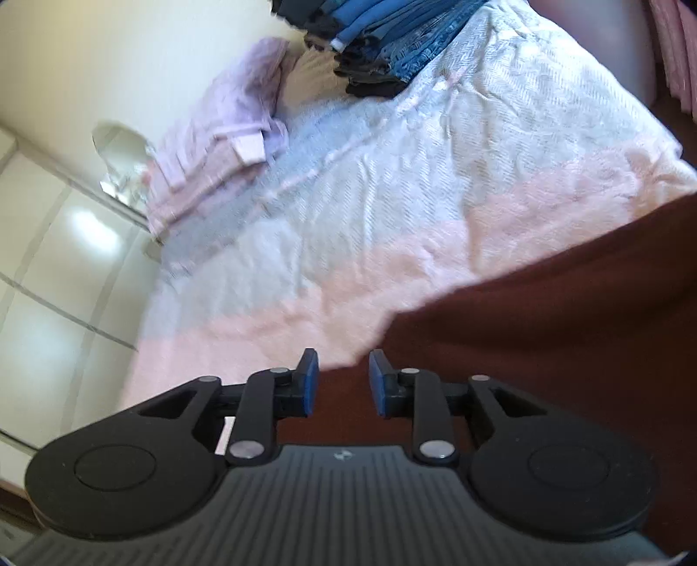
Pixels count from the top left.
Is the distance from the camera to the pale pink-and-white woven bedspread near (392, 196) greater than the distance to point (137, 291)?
no

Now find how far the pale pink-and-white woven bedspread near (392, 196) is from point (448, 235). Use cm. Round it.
roughly 10 centimeters

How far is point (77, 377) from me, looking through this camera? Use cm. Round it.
roughly 134 centimeters

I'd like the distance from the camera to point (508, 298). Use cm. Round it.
roughly 19 centimeters

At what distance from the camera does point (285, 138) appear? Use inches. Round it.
roughly 29 inches

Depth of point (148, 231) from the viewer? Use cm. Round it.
roughly 186 centimeters

